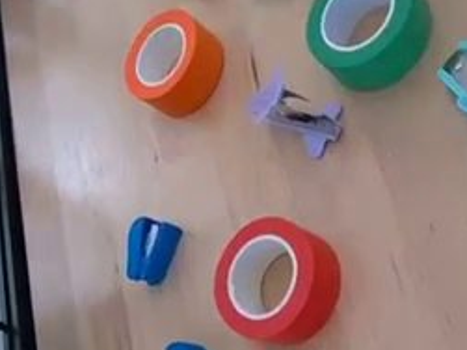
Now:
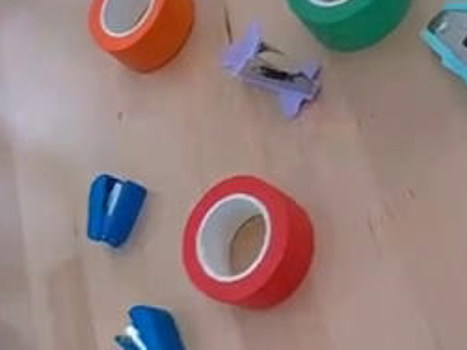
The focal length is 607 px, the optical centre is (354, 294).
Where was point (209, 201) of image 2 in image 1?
[239, 242]
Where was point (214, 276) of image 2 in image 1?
[246, 314]
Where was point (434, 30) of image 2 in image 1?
[450, 70]
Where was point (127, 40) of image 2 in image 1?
[161, 88]
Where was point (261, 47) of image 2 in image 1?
[284, 93]
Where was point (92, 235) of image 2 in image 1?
[131, 275]
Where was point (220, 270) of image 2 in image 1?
[251, 309]
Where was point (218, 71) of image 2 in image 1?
[246, 115]
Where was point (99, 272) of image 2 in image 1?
[139, 311]
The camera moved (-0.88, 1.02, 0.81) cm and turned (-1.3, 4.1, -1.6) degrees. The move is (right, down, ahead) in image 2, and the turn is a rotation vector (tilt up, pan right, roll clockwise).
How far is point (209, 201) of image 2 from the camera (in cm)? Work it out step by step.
Match in image 1: (239, 242)
Lens distortion: small
With the camera's turn undone = (239, 242) rotated by (1.3, -4.1, 1.6) degrees = (195, 223)
Shift in y = 223 - 201 = 22 px
Pixels from centre = 223 - 294 = -71 px
Depth = (focal length * move down - pixels from centre * move ahead) / shift = (607 * 1.02 - (-71) * 0.81) / 22 = (619.14 - (-57.51)) / 22 = 676.65 / 22 = 30.8 cm
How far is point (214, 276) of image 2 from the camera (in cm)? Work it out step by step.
Match in image 1: (246, 314)
Lens distortion: small
With the camera's turn undone = (246, 314) rotated by (1.3, -4.1, 1.6) degrees = (200, 297)
Shift in y = 297 - 276 = 21 px
Pixels from centre = 297 - 294 = 3 px
Depth = (focal length * move down - pixels from centre * move ahead) / shift = (607 * 1.02 - 3 * 0.81) / 21 = (619.14 - 2.43) / 21 = 616.71 / 21 = 29.4 cm
